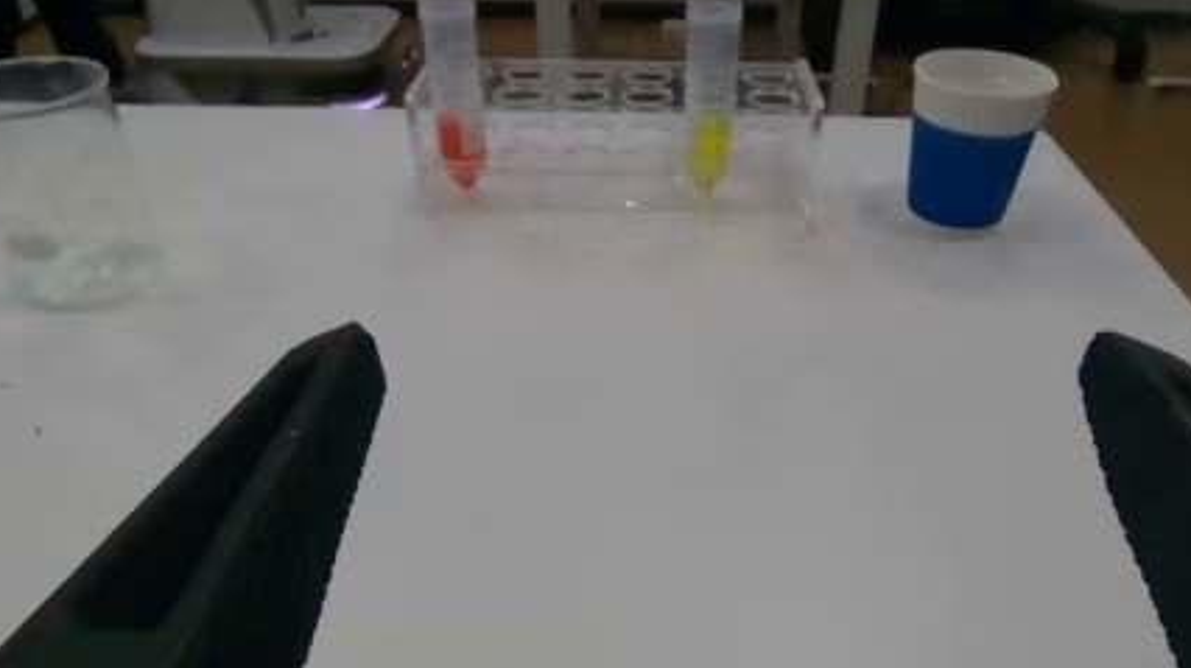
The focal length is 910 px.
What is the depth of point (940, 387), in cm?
43.4
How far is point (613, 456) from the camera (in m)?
0.390
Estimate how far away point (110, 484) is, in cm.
37.1
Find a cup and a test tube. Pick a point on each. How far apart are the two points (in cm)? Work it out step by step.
Cup: at (985, 90), depth: about 52.8 cm
Test tube: at (443, 9), depth: about 49.5 cm
Gap across the image: about 31.1 cm
Depth gap = 52.8 - 49.5 = 3.3 cm
Distance = sqrt(gap across the image^2 + depth gap^2) = sqrt(31.1^2 + 3.3^2) = 31.3 cm
